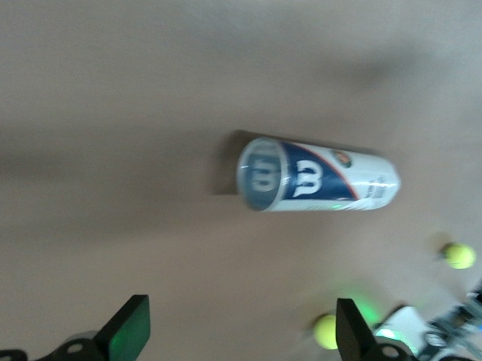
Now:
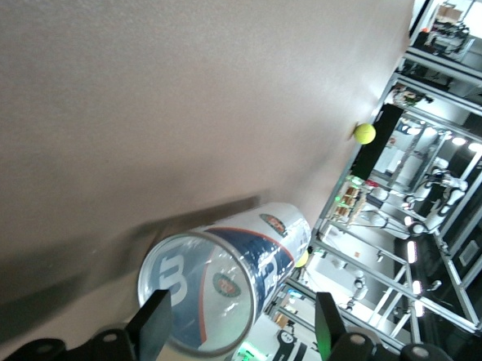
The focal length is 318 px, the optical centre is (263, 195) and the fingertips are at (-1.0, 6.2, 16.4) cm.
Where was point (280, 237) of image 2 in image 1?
[338, 165]
